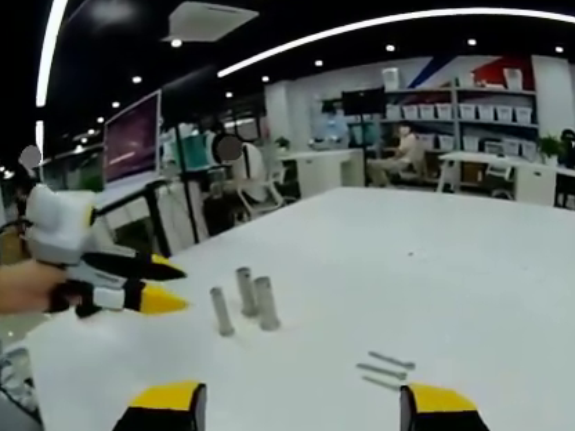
**How far is the spot at (304,189) from me, looking through this camera?
A) 11.47 m B) 6.66 m C) 3.87 m**
C

**Is it the spot at (239,177) or the spot at (442,130) that's closer to the camera?
A) the spot at (442,130) B) the spot at (239,177)**
B

**Is the spot at (456,138) nearer the camera than the bench at pixel (499,307), or is it the reverse?
A) the spot at (456,138) B) the bench at pixel (499,307)**
B

**Could you work out the distance between the spot at (456,138) and the bench at pixel (499,307)?
A) 1.71 m B) 5.17 m C) 2.47 m D) 3.58 m**
B

**If I'm looking through this camera, how far away is the spot at (382,145)?
A) 10.13 m B) 4.88 m**
B

